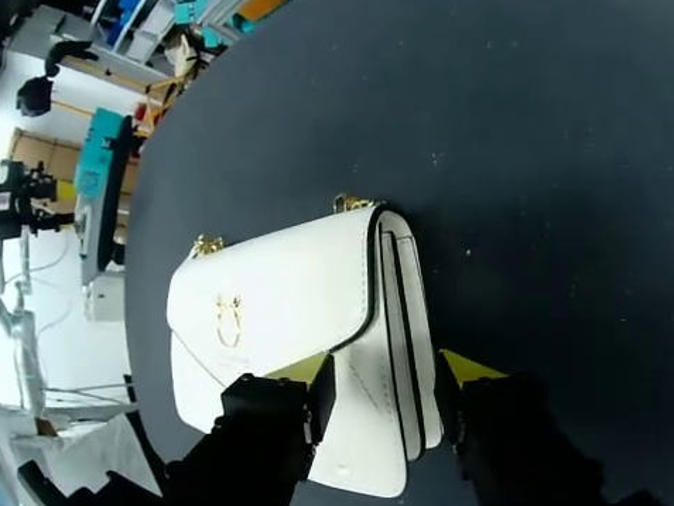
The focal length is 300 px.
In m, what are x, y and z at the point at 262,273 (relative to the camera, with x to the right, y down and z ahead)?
(-0.040, 0.011, 0.155)

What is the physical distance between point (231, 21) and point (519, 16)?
2081 millimetres

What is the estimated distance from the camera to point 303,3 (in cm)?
27.5

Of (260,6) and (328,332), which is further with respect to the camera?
(260,6)

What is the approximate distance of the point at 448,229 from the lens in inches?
5.94

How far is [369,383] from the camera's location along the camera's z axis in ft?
0.372

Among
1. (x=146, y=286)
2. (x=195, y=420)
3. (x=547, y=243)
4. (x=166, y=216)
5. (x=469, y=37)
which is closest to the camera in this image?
(x=547, y=243)

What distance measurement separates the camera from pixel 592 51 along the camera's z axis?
98mm

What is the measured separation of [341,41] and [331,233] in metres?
0.200

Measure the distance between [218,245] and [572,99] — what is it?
28.4cm

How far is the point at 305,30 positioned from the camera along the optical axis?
25.6cm

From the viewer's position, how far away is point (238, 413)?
0.076 metres

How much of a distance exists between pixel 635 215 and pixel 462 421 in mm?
129

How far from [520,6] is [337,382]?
26.4cm

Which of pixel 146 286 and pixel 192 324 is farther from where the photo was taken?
pixel 146 286

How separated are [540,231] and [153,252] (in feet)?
1.620

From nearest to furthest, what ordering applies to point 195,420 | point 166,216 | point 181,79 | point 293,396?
point 293,396
point 195,420
point 166,216
point 181,79

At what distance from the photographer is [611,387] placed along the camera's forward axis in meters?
0.087

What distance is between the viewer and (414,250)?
5.94 inches

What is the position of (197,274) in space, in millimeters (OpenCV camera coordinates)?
(-102, 16, 199)

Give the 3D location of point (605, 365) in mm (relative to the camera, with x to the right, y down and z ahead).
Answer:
(126, 57, 92)

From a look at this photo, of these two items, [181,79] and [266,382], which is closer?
[266,382]

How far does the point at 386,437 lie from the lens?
10.5 centimetres
